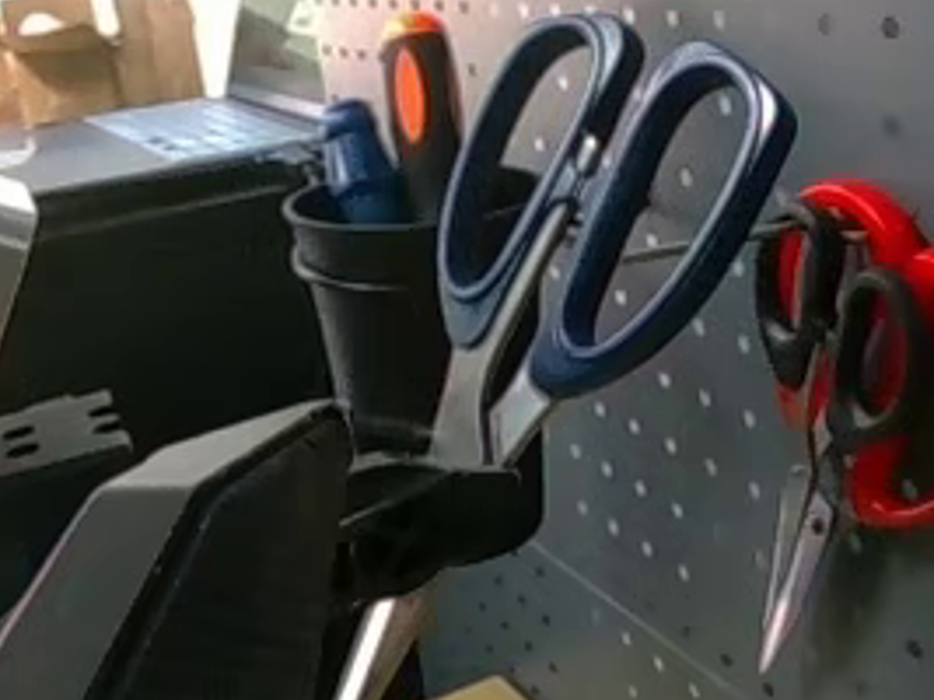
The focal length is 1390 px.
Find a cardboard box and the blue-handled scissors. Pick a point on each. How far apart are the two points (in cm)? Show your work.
Cardboard box: at (40, 64), depth: about 136.8 cm
Blue-handled scissors: at (467, 432), depth: about 29.1 cm
Difference across the image: about 65.2 cm
Depth difference = 136.8 - 29.1 = 107.7 cm
Total distance = sqrt(difference across the image^2 + depth difference^2) = sqrt(65.2^2 + 107.7^2) = 125.9 cm
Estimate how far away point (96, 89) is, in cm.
139.5
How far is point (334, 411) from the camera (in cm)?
10.4
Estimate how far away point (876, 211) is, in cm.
32.8
